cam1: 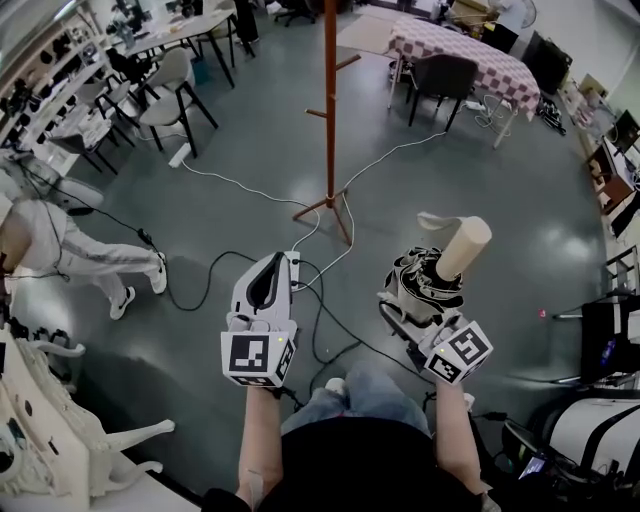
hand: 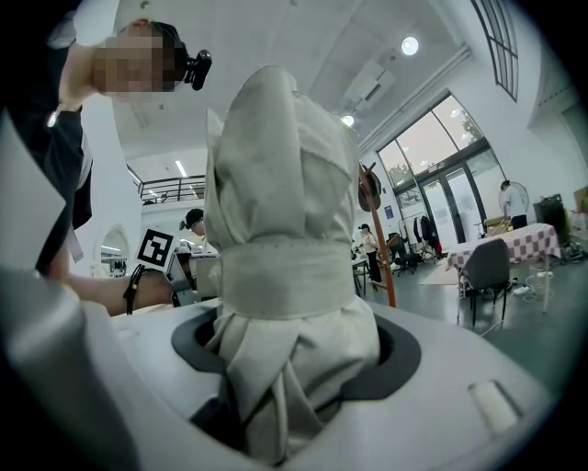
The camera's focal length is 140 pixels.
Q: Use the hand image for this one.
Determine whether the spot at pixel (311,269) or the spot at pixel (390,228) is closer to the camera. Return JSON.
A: {"estimate": "spot at pixel (311,269)"}
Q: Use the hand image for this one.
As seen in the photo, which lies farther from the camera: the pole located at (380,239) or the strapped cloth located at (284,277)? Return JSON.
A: {"estimate": "pole"}
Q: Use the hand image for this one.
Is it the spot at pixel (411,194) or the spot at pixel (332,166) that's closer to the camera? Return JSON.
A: {"estimate": "spot at pixel (332,166)"}
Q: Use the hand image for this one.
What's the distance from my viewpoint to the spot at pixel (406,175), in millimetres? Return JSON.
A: {"estimate_mm": 3682}
